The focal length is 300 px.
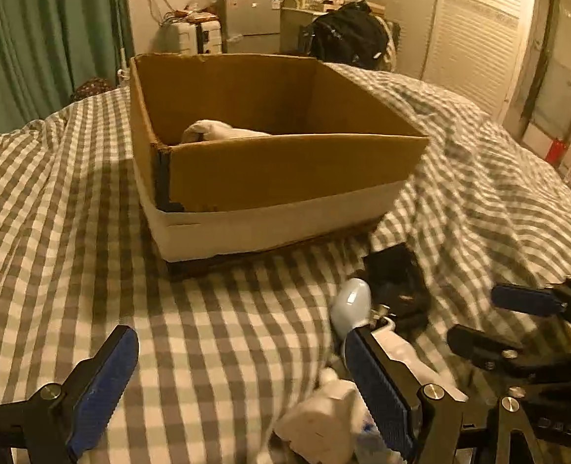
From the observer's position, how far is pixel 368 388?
8.9 cm

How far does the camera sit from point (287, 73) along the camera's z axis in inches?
12.51

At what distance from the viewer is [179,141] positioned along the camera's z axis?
310 millimetres

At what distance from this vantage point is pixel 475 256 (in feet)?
0.843

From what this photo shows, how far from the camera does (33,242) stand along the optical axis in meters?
0.175

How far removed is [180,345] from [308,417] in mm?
83

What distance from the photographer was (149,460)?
0.093m

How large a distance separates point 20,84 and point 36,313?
2146 millimetres

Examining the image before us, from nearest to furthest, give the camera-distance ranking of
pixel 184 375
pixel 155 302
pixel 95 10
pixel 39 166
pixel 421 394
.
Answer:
pixel 421 394 < pixel 184 375 < pixel 155 302 < pixel 39 166 < pixel 95 10

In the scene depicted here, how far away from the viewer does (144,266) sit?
0.656 feet

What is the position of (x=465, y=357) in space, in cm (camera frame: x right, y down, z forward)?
(10.4, 6.7, 13.8)

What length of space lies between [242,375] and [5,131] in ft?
6.234

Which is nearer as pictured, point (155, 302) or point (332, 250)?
point (155, 302)

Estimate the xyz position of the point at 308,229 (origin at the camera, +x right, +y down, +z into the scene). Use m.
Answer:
(0.017, -0.002, 0.225)

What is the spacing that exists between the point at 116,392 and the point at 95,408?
0.016 meters

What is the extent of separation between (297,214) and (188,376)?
0.123m

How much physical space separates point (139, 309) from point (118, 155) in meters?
0.219

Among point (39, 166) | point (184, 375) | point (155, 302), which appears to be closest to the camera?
point (184, 375)

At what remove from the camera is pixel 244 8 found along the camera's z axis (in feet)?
4.972

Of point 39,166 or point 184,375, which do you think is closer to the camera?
point 184,375

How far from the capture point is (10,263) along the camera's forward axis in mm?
157

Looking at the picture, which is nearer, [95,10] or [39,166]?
[39,166]

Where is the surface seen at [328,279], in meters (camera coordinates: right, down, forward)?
(0.036, 0.038, 0.245)
